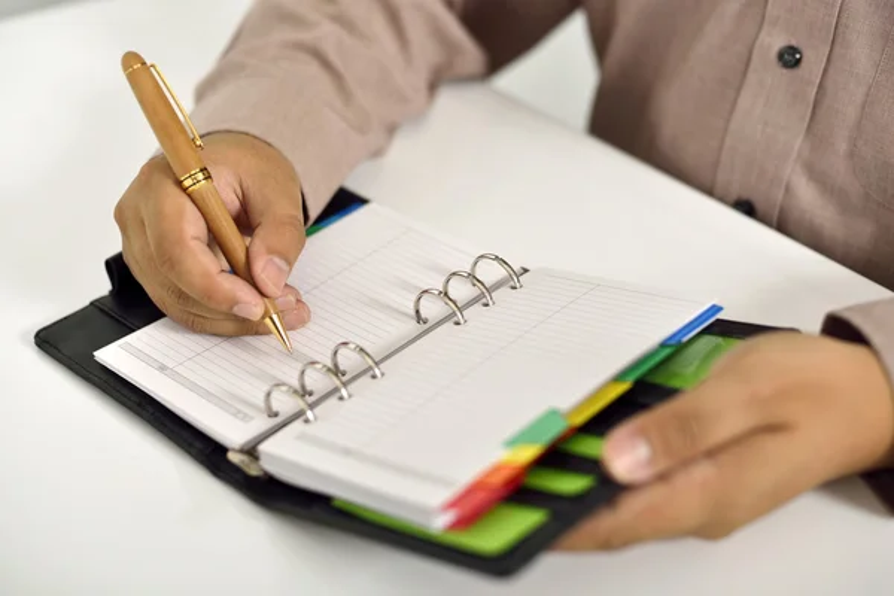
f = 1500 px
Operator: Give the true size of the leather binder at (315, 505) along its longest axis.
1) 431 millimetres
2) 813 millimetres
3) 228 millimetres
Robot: 3
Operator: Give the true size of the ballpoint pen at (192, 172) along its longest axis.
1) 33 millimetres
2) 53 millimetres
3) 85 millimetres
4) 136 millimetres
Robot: 4
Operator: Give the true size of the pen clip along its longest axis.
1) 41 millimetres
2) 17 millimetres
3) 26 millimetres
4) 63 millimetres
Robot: 1
